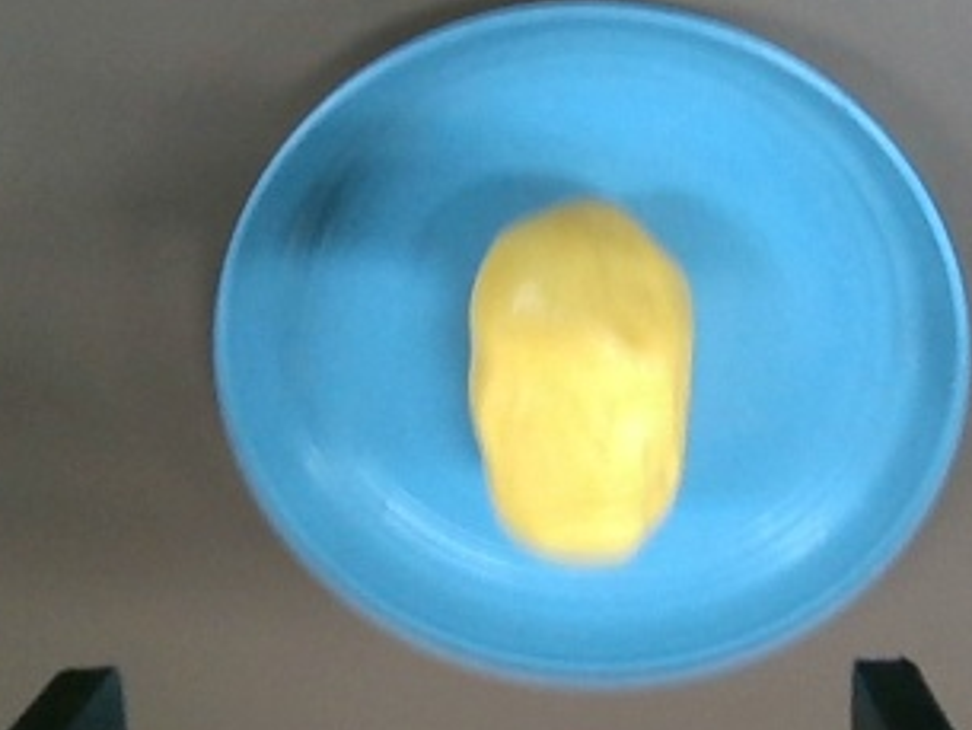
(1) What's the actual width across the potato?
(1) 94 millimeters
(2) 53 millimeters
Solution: 2
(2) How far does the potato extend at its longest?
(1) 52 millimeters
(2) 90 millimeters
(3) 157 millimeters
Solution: 2
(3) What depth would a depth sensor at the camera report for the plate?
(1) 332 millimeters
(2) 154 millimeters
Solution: 1
